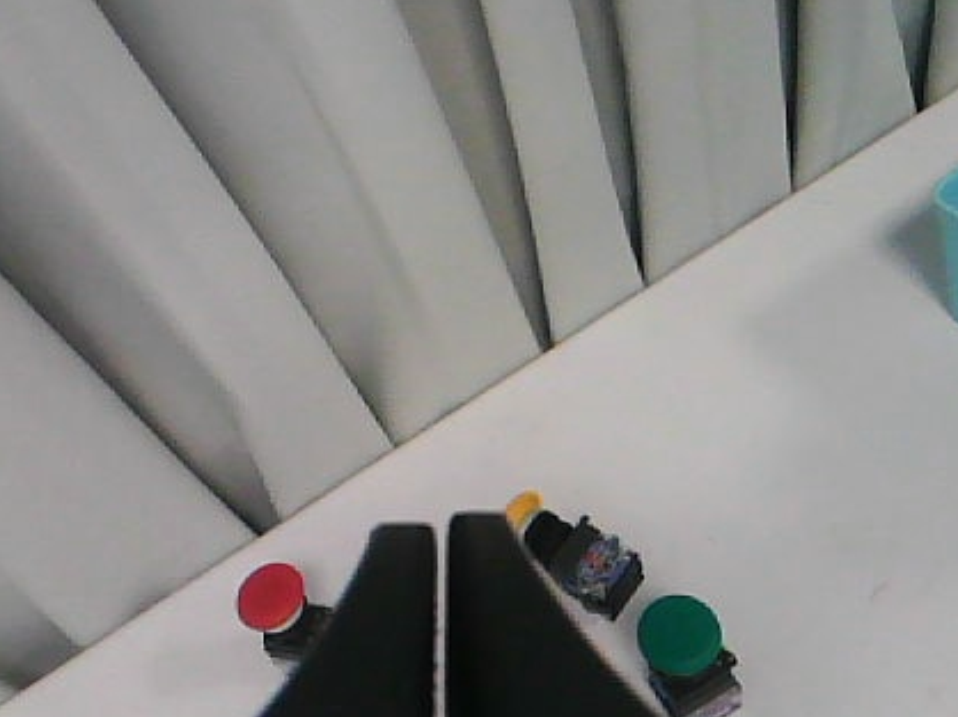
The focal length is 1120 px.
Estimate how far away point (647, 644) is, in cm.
52.2
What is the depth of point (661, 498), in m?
0.65
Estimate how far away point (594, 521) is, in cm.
65.6
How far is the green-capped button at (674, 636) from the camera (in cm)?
50.5
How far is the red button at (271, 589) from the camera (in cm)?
58.5
